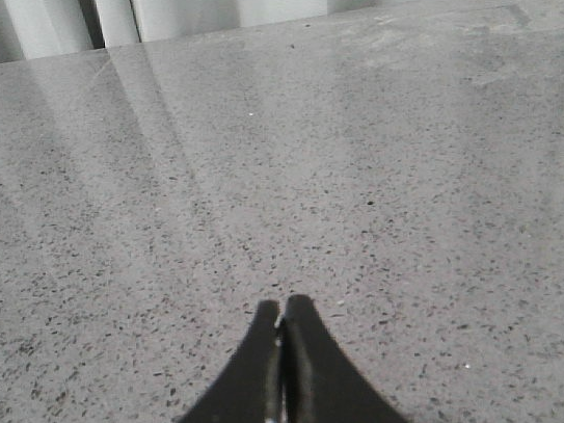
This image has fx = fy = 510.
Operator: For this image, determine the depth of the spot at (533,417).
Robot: The spot at (533,417) sits about 15.7 centimetres away.
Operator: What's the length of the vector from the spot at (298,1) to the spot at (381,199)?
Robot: My estimate is 42.1 centimetres.
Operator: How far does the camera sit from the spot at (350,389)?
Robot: It's about 7.7 centimetres away.
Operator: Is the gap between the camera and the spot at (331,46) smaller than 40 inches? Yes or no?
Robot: Yes.
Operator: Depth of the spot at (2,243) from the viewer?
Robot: Maybe 28.1 centimetres.
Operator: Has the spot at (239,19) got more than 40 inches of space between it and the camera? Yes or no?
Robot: No.
